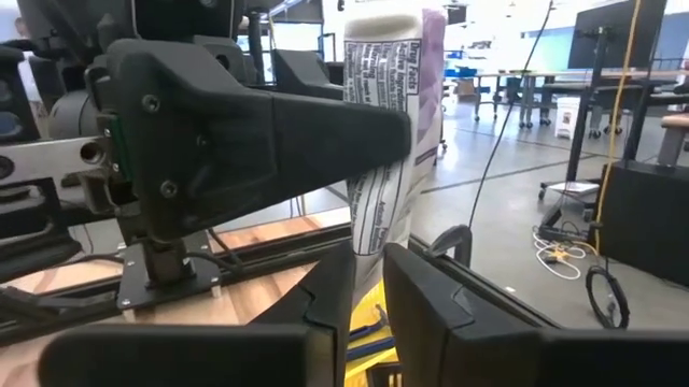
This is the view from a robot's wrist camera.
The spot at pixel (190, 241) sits 56.0 cm from the camera.
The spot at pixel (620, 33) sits 238.6 cm from the camera.
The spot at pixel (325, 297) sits 6.9 cm from the camera.
